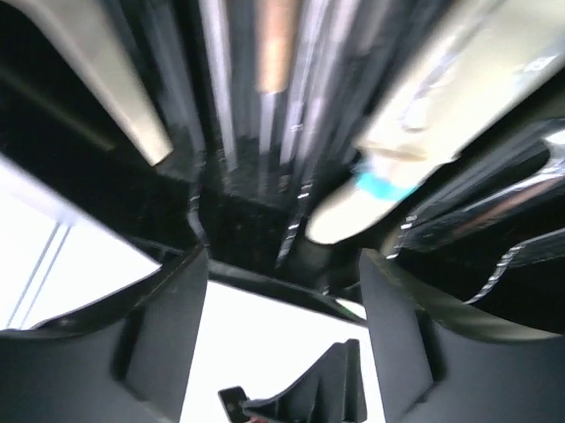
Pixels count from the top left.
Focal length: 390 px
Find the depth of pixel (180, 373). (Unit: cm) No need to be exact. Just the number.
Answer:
12
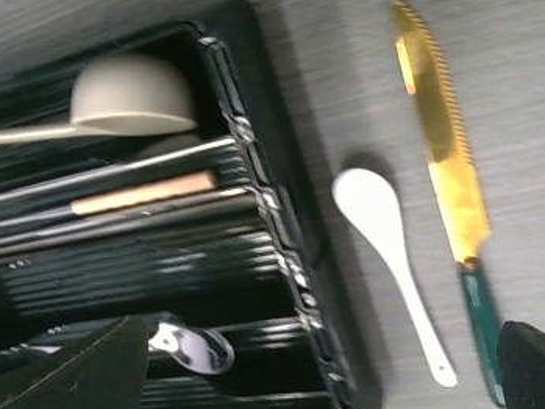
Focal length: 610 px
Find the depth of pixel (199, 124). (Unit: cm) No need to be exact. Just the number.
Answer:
26
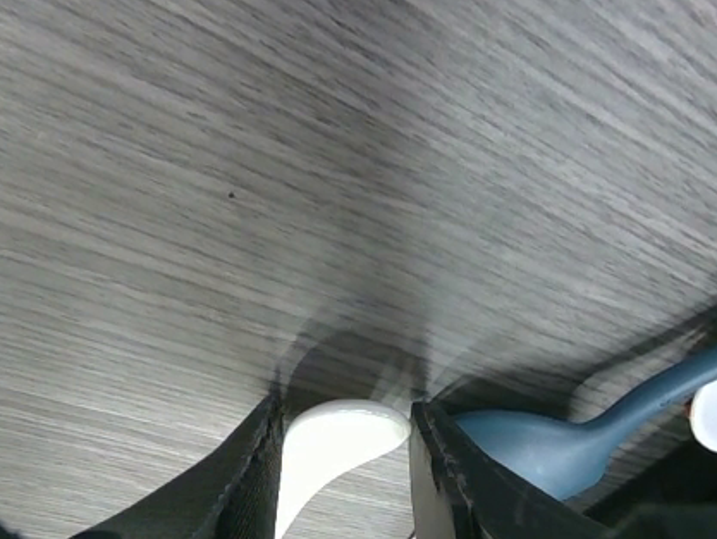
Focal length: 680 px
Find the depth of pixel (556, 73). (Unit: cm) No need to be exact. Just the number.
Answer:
10
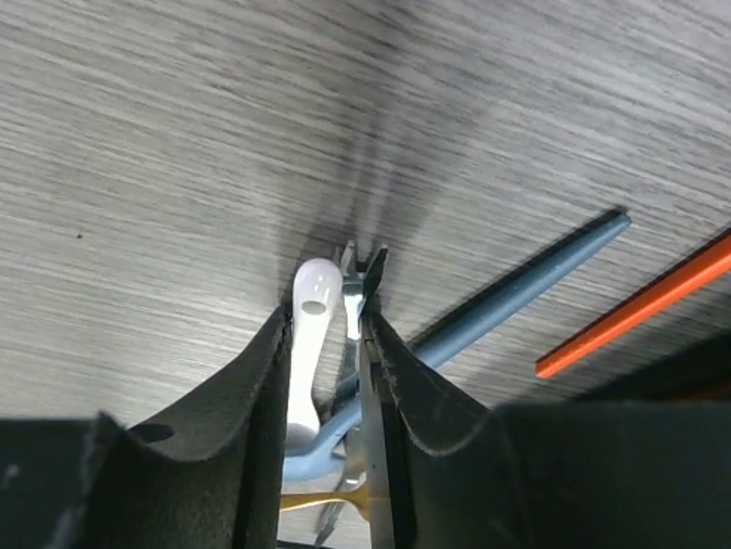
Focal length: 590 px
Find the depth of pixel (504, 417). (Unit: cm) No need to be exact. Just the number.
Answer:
4
